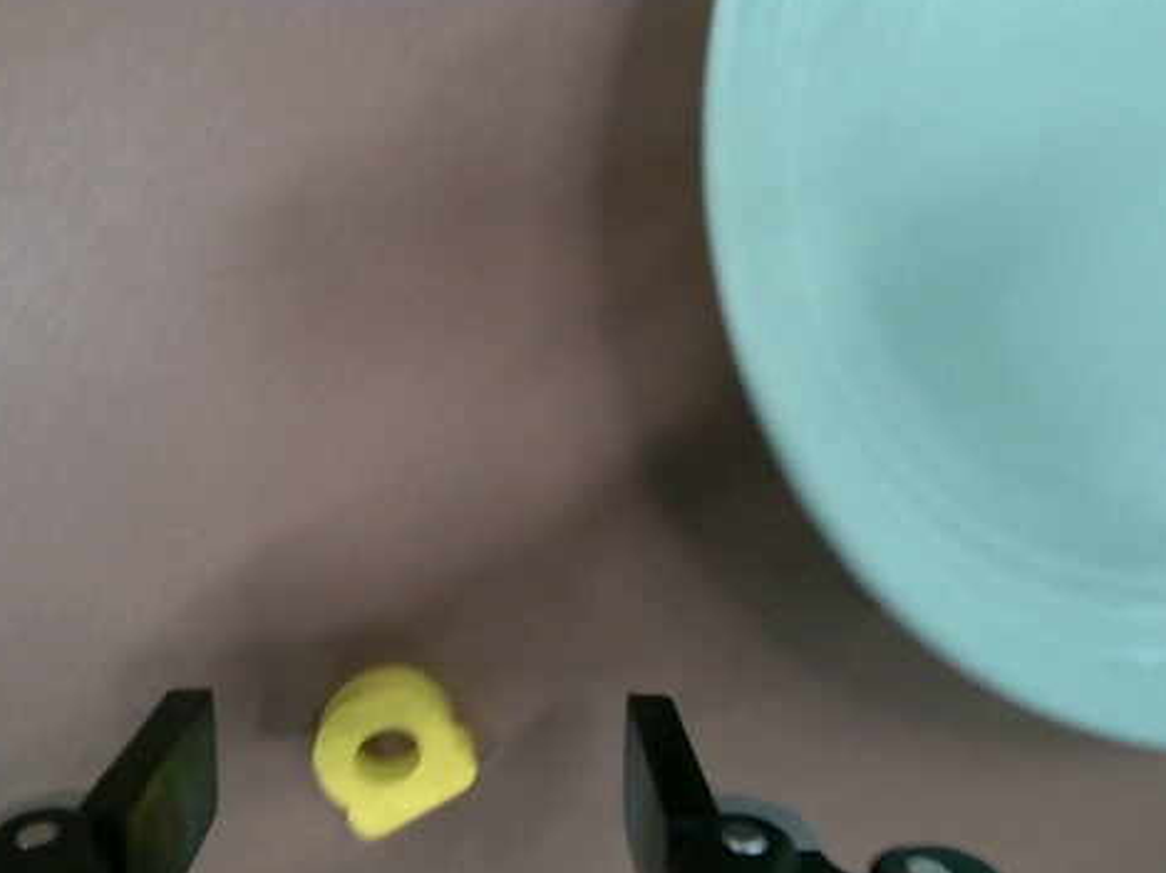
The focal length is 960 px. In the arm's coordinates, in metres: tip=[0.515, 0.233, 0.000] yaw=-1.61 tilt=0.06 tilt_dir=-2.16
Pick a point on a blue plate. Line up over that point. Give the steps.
Blue plate: at (993, 93)
Spot straight below the gripper: (426, 735)
Offset right in the image ≈ 0.094 m
Offset up in the image ≈ 0.107 m
Image right, in the arm's axes = (cos(yaw), sin(yaw)) = (cos(-1.61), sin(-1.61)) = (-0.039, -0.999)
Image up, in the arm's axes = (-sin(yaw), cos(yaw)) = (0.999, -0.039)
Move = offset right × image right + offset up × image up = 0.094 × (-0.039, -0.999) + 0.107 × (0.999, -0.039) = (0.103, -0.098) m
Goal = tip + move = (0.515, 0.233) + (0.103, -0.098) = (0.618, 0.135) m
Length of the move = √(0.103² + (-0.098)²) = 0.142 m
Lined up to begin with (within 0.02 m)? 0.142 ≥ 0.02, so no
